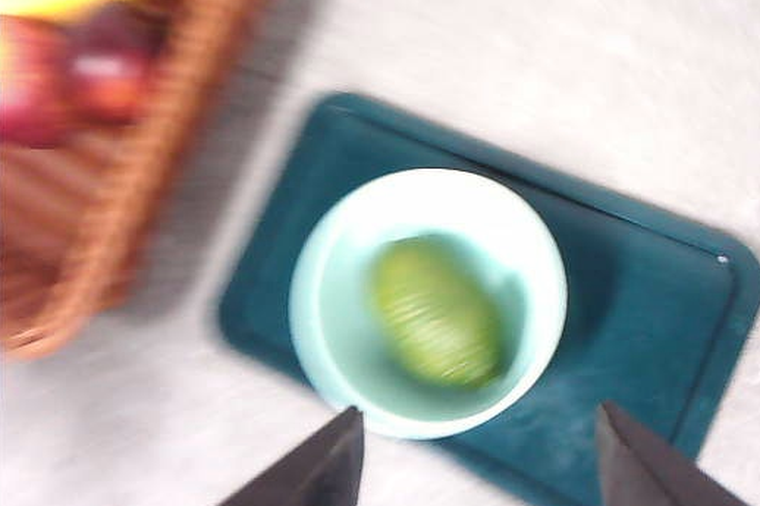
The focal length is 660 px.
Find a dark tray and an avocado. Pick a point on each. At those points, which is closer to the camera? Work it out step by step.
Dark tray: at (655, 314), depth ≈ 32.9 cm
Avocado: at (436, 311), depth ≈ 29.8 cm
Compare the depths: 29.8 < 32.9
Closer: avocado
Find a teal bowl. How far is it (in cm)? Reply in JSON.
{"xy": [327, 342], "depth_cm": 30.9}
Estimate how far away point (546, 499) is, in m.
0.325
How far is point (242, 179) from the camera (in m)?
0.388
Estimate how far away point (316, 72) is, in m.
0.390
